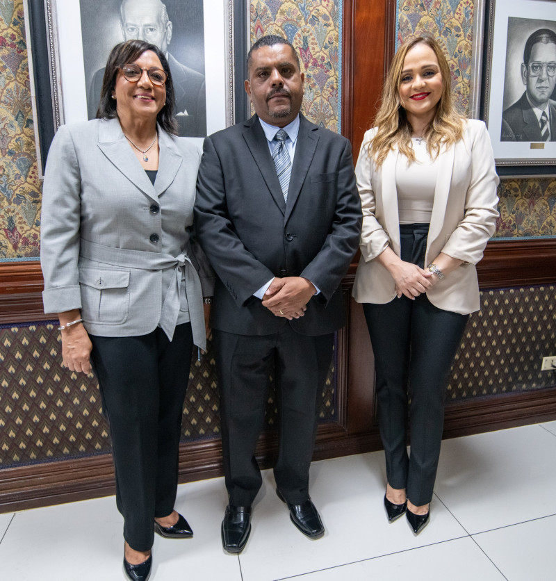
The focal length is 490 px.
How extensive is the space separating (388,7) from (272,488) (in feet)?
7.40

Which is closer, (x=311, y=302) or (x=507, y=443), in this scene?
(x=311, y=302)

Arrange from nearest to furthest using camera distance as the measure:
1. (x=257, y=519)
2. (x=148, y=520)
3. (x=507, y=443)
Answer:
(x=148, y=520)
(x=257, y=519)
(x=507, y=443)

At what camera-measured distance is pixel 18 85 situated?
1896 mm

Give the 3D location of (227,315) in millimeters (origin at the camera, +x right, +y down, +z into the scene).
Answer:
(-187, 92, 1832)

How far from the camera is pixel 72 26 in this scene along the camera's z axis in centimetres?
187

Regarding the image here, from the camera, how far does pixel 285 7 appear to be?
2.10 m

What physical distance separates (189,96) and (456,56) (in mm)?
1290

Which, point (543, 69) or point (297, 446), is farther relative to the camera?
point (543, 69)

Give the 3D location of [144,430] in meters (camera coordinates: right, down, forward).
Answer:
(-0.46, 0.48, 1.70)

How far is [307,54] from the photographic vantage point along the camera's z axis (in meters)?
2.17

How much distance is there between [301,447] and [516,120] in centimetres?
190

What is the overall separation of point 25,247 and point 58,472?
1.00 meters

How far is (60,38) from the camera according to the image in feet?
6.12

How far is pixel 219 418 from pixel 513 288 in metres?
1.70

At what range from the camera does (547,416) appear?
287 cm

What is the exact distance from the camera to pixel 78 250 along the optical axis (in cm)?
159

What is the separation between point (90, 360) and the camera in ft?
5.52

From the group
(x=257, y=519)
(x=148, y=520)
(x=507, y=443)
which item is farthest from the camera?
(x=507, y=443)

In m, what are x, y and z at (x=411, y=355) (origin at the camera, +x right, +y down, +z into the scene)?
(0.55, 0.27, 2.04)

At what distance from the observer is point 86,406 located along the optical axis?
219 cm

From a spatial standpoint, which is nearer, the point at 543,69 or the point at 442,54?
the point at 442,54

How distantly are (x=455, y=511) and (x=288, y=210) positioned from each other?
1.50m
